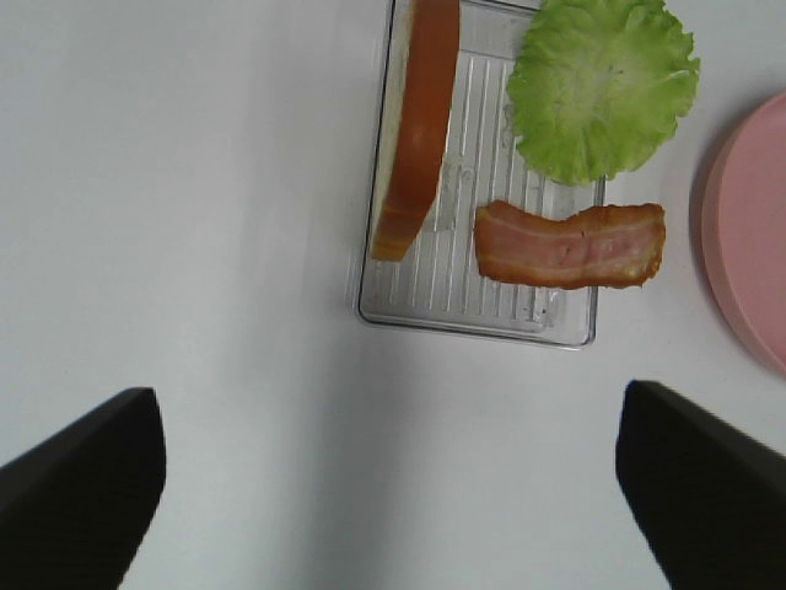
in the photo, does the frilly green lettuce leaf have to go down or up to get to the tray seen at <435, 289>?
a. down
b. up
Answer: a
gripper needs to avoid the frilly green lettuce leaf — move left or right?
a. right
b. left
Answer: b
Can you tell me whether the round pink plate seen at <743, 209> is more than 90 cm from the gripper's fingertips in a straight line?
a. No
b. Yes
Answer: a
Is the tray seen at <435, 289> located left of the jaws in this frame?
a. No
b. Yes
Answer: a
